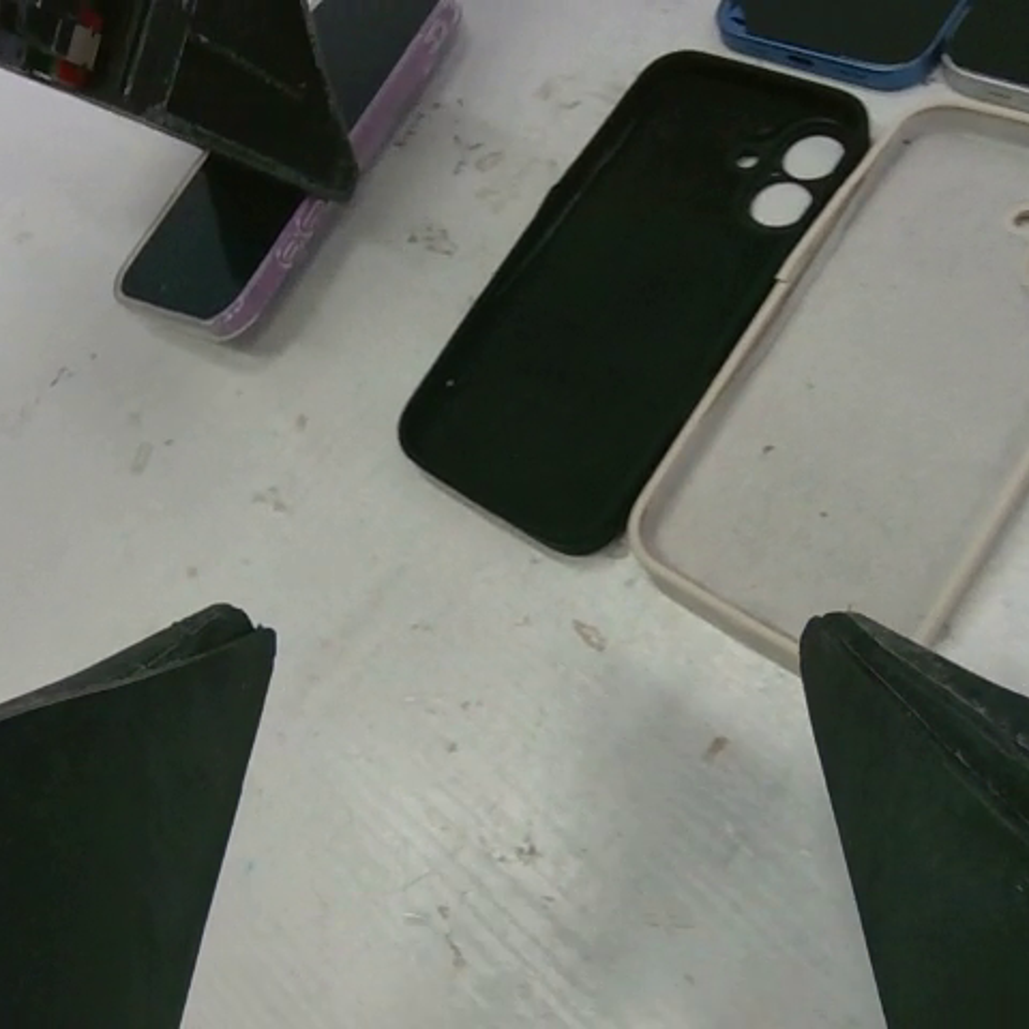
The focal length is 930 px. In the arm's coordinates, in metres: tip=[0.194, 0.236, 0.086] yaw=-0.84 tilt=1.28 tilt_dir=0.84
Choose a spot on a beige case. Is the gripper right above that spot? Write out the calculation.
Beige case: at (832, 498)
Where the gripper would land: (662, 717)
Gap right in the picture ≈ 0.045 m
Gap up in the picture ≈ 0.049 m
Picture right, in the arm's axes = (cos(yaw), sin(yaw)) = (cos(-0.84), sin(-0.84)) = (0.667, -0.745)
Picture up, in the arm's axes = (-sin(yaw), cos(yaw)) = (0.745, 0.667)
Move = gap right × picture right + gap up × picture up = 0.045 × (0.667, -0.745) + 0.049 × (0.745, 0.667) = (0.067, -0.001) m
Goal = tip + move = (0.194, 0.236) + (0.067, -0.001) = (0.261, 0.235) m
Length of the move = √(0.067² + (-0.001)²) = 0.067 m
Lined up (within 0.02 m)? 0.067 ≥ 0.02, so no
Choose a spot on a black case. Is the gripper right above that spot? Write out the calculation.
Black case: at (599, 333)
Where the gripper would land: (662, 717)
Gap right in the picture ≈ -0.012 m
Gap up in the picture ≈ 0.108 m
Picture right, in the arm's axes = (cos(yaw), sin(yaw)) = (cos(-0.84), sin(-0.84)) = (0.667, -0.745)
Picture up, in the arm's axes = (-sin(yaw), cos(yaw)) = (0.745, 0.667)
Move = gap right × picture right + gap up × picture up = -0.012 × (0.667, -0.745) + 0.108 × (0.745, 0.667) = (0.072, 0.081) m
Goal = tip + move = (0.194, 0.236) + (0.072, 0.081) = (0.266, 0.317) m
Length of the move = √(0.072² + 0.081²) = 0.108 m
Lined up (within 0.02 m)? 0.108 ≥ 0.02, so no
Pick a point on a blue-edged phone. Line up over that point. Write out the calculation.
Blue-edged phone: at (839, 52)
Where the gripper would land: (662, 717)
Gap right in the picture ≈ 0.063 m
Gap up in the picture ≈ 0.186 m
Picture right, in the arm's axes = (cos(yaw), sin(yaw)) = (cos(-0.84), sin(-0.84)) = (0.667, -0.745)
Picture up, in the arm's axes = (-sin(yaw), cos(yaw)) = (0.745, 0.667)
Move = gap right × picture right + gap up × picture up = 0.063 × (0.667, -0.745) + 0.186 × (0.745, 0.667) = (0.181, 0.077) m
Goal = tip + move = (0.194, 0.236) + (0.181, 0.077) = (0.375, 0.313) m
Length of the move = √(0.181² + 0.077²) = 0.197 m
Lined up before the move (within 0.02 m)? 0.197 ≥ 0.02, so no
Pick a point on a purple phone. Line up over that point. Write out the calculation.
Purple phone: at (232, 236)
Where the gripper would land: (662, 717)
Gap right in the picture ≈ -0.137 m
Gap up in the picture ≈ 0.167 m
Picture right, in the arm's axes = (cos(yaw), sin(yaw)) = (cos(-0.84), sin(-0.84)) = (0.667, -0.745)
Picture up, in the arm's axes = (-sin(yaw), cos(yaw)) = (0.745, 0.667)
Move = gap right × picture right + gap up × picture up = -0.137 × (0.667, -0.745) + 0.167 × (0.745, 0.667) = (0.033, 0.213) m
Goal = tip + move = (0.194, 0.236) + (0.033, 0.213) = (0.227, 0.449) m
Length of the move = √(0.033² + 0.213²) = 0.216 m
Lined up before the move (within 0.02 m)? 0.216 ≥ 0.02, so no
